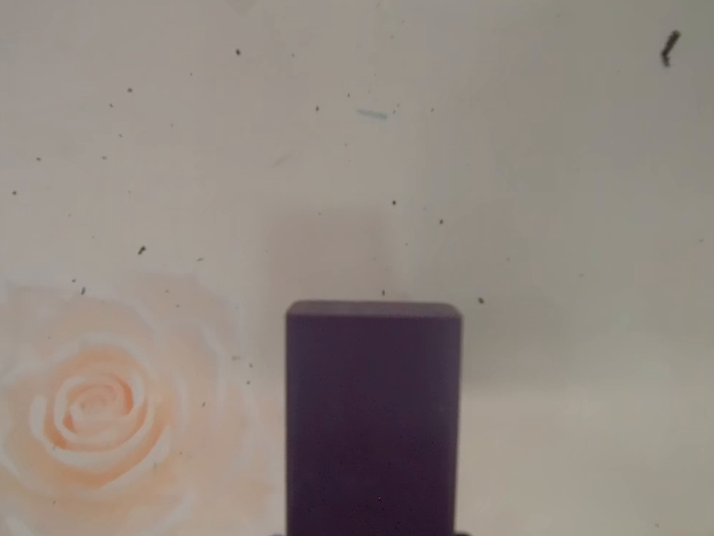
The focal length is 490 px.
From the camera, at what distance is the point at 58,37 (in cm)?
14.2

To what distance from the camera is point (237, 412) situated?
0.14 meters

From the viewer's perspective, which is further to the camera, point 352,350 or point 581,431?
point 581,431

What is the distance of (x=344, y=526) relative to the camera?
83 mm

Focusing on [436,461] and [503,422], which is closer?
[436,461]

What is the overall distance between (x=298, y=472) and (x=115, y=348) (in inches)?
3.39

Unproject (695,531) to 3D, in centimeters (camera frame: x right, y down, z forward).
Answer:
(10.1, 7.3, 14.3)

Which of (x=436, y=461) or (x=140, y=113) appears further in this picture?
(x=140, y=113)

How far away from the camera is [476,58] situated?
0.14 m

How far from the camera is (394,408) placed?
8.2 centimetres

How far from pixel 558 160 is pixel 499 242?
0.092ft

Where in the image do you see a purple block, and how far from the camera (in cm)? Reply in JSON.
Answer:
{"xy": [372, 484], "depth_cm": 8.3}

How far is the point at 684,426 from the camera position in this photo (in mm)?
142

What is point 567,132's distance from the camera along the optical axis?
0.464ft

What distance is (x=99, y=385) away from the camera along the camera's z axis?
5.64 inches

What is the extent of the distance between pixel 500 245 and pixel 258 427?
0.09 metres

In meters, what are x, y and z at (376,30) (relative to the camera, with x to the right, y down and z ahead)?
(0.006, -0.064, 0.141)

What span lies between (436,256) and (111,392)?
0.332 feet
